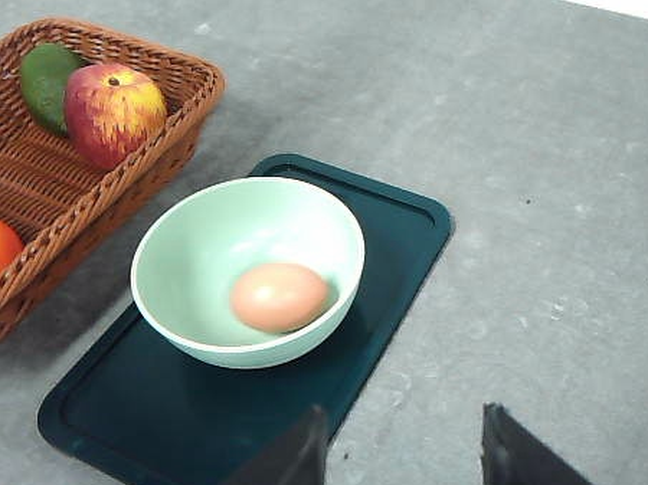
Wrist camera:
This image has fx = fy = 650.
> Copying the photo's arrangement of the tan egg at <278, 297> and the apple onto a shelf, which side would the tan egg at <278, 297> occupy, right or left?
Right
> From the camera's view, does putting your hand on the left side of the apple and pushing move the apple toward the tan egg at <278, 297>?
Yes
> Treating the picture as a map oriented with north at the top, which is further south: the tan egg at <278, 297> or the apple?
The tan egg
